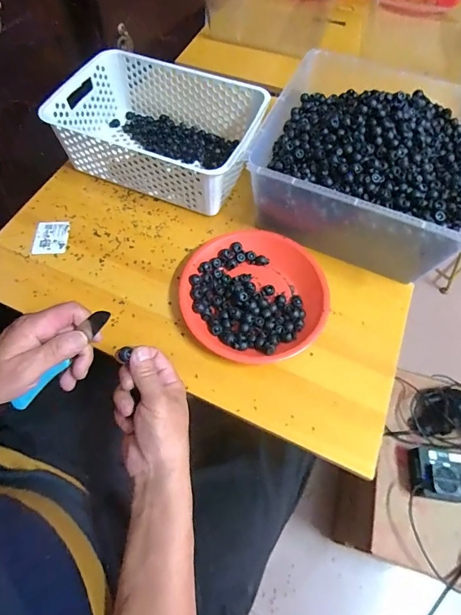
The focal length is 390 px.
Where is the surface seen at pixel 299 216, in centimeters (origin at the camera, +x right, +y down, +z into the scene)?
(9.5, -13.0, 53.0)

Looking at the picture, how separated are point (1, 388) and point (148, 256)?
10.64 inches

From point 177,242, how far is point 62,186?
231mm

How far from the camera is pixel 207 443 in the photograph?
61.4cm

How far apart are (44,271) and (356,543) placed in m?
0.690

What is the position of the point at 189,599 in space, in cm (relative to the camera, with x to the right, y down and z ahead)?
(-3.4, 23.5, 34.7)

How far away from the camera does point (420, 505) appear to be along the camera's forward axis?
68.3cm

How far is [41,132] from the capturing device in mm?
667

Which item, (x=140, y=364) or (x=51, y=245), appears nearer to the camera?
(x=140, y=364)

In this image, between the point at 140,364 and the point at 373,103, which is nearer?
the point at 140,364

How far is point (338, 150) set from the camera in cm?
50.6

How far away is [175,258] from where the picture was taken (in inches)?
22.18

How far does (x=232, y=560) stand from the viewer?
541 millimetres

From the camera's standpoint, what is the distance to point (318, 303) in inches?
20.40

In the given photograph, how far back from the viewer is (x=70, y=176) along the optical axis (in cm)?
62.9

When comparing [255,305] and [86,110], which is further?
[86,110]

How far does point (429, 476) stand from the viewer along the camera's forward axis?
66.6 cm

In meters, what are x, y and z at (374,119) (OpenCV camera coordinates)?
(0.196, -0.259, 0.505)

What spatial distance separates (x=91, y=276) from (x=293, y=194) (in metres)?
0.306

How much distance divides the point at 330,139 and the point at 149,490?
47.3 centimetres

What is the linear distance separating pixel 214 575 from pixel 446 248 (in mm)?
497

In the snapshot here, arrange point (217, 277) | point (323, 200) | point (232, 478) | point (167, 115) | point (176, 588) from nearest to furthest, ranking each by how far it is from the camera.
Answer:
point (176, 588)
point (323, 200)
point (217, 277)
point (232, 478)
point (167, 115)

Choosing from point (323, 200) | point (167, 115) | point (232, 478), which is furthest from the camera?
point (167, 115)
